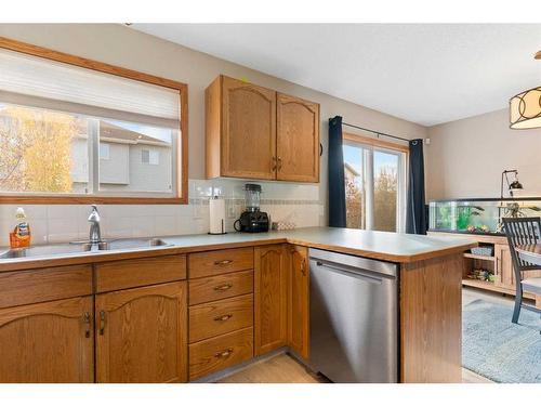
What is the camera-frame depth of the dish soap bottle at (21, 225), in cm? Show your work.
Opposite edges: (20, 207), (19, 249)
Actual size across the view ≈ 23.3 cm
Apparent size = √((20 - 19)² + (249 - 207)²) = 42 px
Focal length ≈ 260 px
Depth = focal length · actual size / apparent size = 260 · 23.3 / 42 = 144.2 cm
